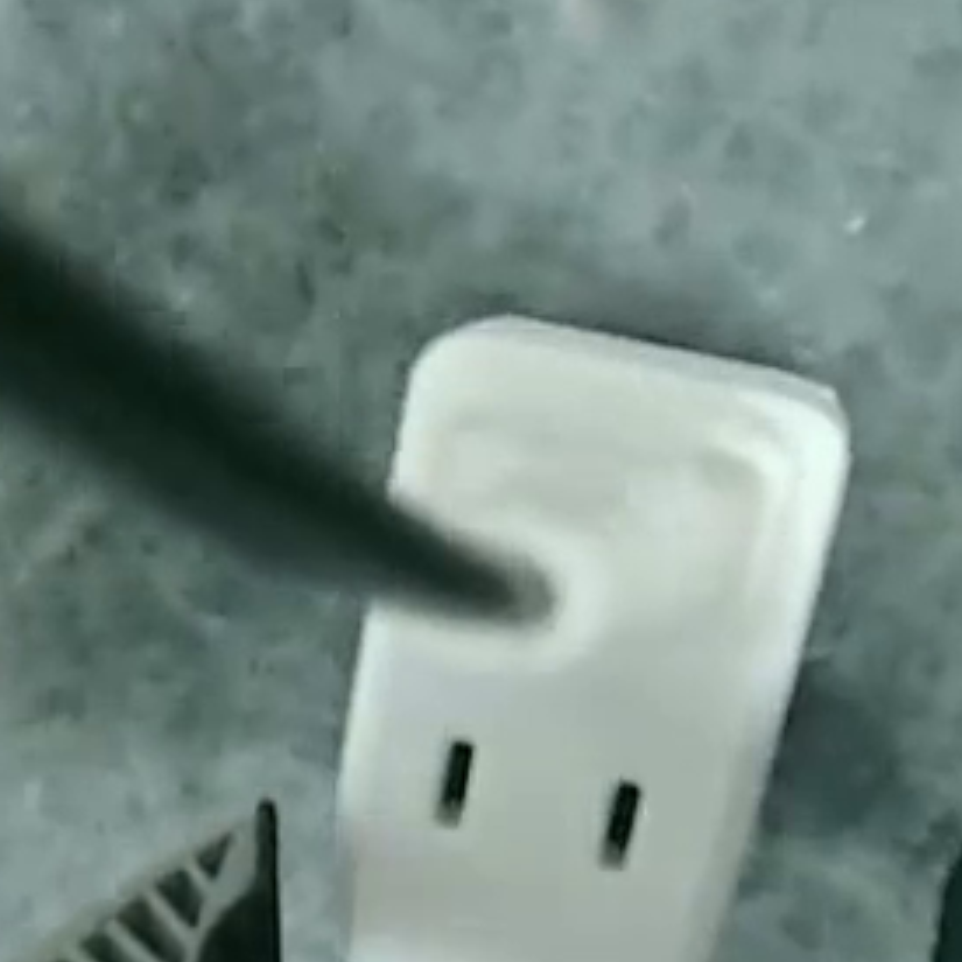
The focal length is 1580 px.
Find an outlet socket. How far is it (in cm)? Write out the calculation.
Pixel: (592, 680)
Opposite edges: (357, 663), (775, 747)
Size in pixels = √((775 − 357)² + (747 − 663)²) = 426 px
True size ≈ 2.9 cm
Distance from the camera = focal length × true size / size in pixels = 1580 × 2.9 / 426 = 10.8 cm
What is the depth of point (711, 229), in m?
0.11
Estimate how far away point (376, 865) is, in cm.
11.3
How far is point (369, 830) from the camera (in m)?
0.11
